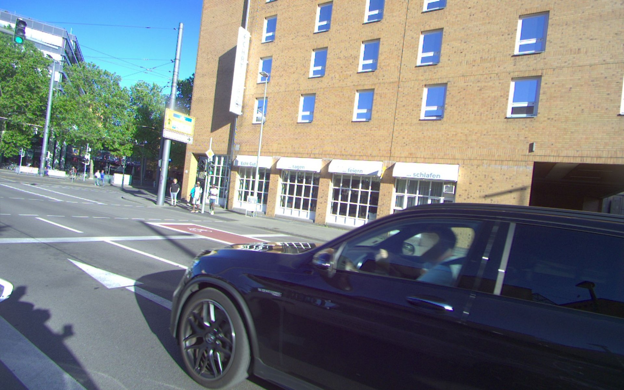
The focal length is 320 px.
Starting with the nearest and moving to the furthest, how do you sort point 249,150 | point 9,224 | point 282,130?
point 9,224 → point 282,130 → point 249,150

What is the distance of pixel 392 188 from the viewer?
1723 cm

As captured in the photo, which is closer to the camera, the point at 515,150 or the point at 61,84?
the point at 515,150

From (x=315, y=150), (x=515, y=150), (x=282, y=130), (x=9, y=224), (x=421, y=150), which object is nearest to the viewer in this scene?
(x=9, y=224)

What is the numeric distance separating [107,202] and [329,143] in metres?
13.6

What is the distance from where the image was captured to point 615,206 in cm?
2878

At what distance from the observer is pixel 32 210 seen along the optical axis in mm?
11339

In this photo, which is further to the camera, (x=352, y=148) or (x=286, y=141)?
(x=286, y=141)

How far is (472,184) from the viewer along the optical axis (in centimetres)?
1523

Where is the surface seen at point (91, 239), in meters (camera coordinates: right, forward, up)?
(-5.28, 7.62, -0.82)

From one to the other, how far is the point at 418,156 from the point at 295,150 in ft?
25.4

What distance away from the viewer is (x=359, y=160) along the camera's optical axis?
1830cm

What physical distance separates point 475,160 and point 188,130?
58.8ft

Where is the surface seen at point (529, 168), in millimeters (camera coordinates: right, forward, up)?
(9490, 14092, 1480)

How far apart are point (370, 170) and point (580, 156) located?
901 centimetres

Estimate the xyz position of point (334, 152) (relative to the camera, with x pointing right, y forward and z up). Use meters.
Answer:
(1.26, 19.10, 2.93)

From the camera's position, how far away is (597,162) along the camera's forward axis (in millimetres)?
12918

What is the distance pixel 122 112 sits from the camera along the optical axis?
58.8 metres

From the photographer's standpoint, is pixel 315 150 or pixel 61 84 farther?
pixel 61 84

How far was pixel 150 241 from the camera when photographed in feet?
27.4

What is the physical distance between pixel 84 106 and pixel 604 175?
72.4 metres

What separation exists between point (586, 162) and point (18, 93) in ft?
210

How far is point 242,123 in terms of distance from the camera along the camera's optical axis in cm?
2315
